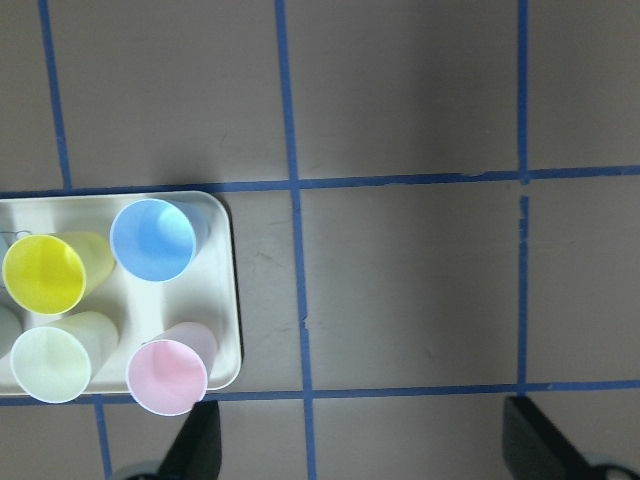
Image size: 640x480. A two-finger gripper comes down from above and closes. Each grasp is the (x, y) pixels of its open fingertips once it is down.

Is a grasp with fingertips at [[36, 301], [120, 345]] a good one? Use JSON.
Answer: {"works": false, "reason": "slips"}

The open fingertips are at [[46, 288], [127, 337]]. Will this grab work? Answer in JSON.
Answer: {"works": false, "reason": "slips"}

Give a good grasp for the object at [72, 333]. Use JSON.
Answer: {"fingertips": [[43, 312], [108, 372]]}

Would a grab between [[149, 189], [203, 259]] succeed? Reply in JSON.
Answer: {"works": true}

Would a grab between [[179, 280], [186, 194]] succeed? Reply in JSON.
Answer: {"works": true}

